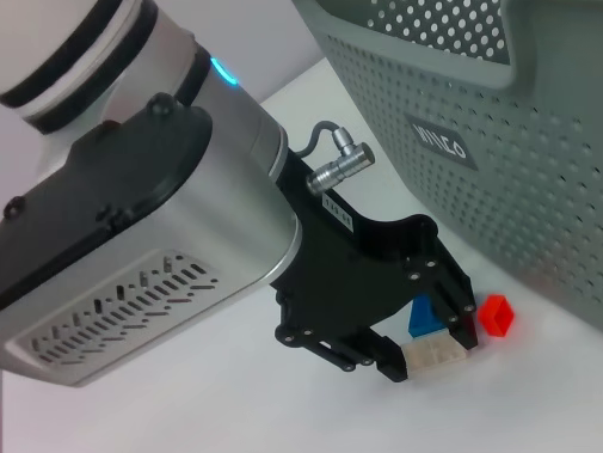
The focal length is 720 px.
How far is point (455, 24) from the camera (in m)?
0.496
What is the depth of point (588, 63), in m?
0.197
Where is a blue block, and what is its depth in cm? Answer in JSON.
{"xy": [424, 316], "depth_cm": 39.0}
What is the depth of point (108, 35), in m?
0.225
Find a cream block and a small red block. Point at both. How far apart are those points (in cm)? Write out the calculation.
Cream block: at (437, 357), depth ≈ 37.1 cm
Small red block: at (496, 312), depth ≈ 36.2 cm
Offset across the image ≈ 3.8 cm
Depth offset = 37.1 - 36.2 = 0.9 cm
Straight-line distance = sqrt(offset across the image^2 + depth offset^2) = sqrt(3.8^2 + 0.9^2) = 3.9 cm
